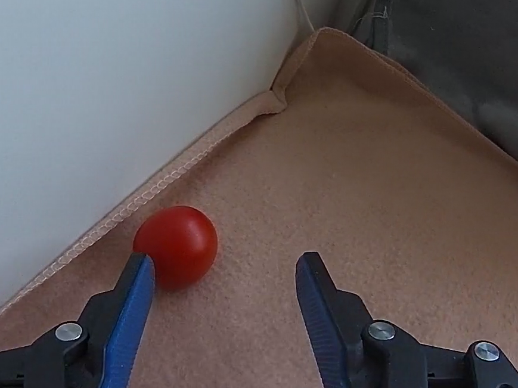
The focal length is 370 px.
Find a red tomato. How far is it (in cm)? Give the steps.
Pixel: (180, 239)
Endpoints: (156, 213), (201, 277)
Size in pixels = √((201 - 156)² + (277 - 213)²) = 78 px
Real size ≈ 3.0 cm
Distance = focal length × real size / size in pixels = 370 × 3.0 / 78 = 14.2 cm
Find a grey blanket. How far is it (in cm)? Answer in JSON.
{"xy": [508, 16], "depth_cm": 18.7}
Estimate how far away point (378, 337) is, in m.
0.08
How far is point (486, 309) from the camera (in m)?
0.15
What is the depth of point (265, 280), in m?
0.15
